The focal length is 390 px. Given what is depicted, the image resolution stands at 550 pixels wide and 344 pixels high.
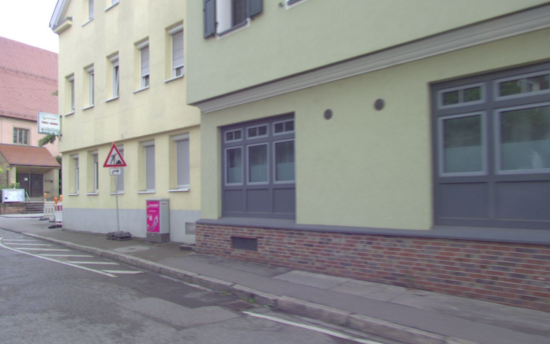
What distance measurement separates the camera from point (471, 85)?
5765 millimetres

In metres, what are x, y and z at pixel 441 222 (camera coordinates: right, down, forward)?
(2.34, 0.70, 5.87)

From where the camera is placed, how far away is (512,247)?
5141mm

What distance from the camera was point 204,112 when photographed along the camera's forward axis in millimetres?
9155

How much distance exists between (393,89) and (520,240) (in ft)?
8.60

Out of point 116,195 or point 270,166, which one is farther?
point 116,195

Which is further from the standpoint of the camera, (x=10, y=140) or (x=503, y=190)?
(x=10, y=140)

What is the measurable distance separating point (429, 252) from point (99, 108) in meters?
11.5

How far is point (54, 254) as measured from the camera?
32.7 feet

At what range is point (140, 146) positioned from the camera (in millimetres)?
12058

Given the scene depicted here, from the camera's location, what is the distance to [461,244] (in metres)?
5.55

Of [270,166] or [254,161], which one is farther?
[254,161]

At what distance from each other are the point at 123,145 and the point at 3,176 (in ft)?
97.5

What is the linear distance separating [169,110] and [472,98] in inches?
295

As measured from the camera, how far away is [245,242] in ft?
27.5

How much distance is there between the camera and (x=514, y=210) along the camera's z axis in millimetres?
5359

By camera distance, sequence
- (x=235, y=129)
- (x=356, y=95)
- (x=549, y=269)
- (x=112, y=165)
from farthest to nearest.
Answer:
(x=112, y=165)
(x=235, y=129)
(x=356, y=95)
(x=549, y=269)

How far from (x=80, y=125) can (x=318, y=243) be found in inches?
433

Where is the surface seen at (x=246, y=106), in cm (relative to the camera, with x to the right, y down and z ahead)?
(-63, -133, 827)

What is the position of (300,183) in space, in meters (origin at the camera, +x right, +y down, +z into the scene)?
(0.45, 0.21, 7.31)

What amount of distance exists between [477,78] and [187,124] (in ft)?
22.5

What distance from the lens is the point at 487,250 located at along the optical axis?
210 inches

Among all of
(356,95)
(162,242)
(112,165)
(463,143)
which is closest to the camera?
(463,143)
